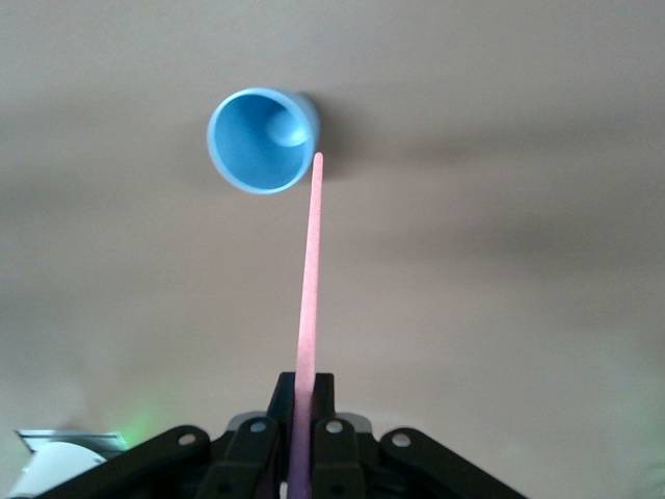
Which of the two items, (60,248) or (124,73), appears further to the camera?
(60,248)

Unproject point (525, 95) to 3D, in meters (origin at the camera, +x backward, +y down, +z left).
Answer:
(-0.362, -0.142, -0.172)

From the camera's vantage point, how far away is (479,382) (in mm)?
517

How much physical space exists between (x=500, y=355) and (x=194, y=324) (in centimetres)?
39.0

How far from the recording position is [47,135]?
429 millimetres

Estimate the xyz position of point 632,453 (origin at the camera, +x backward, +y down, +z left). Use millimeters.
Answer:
(-544, 276, -405)

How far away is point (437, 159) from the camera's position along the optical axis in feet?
1.30

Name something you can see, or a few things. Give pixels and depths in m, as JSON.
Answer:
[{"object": "cup", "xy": [260, 141], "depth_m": 0.378}, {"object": "chopstick", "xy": [310, 301], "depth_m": 0.180}]

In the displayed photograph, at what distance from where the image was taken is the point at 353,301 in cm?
48.4

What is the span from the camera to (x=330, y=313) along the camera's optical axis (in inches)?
19.44

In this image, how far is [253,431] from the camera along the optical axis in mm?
115

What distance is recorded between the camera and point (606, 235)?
1.353ft

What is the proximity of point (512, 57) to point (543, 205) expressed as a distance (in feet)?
0.48

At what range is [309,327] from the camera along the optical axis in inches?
6.57

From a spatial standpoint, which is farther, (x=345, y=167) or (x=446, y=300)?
(x=446, y=300)

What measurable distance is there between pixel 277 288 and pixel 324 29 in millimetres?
281

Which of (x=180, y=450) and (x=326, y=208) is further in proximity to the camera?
(x=326, y=208)

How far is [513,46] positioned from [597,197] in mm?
171
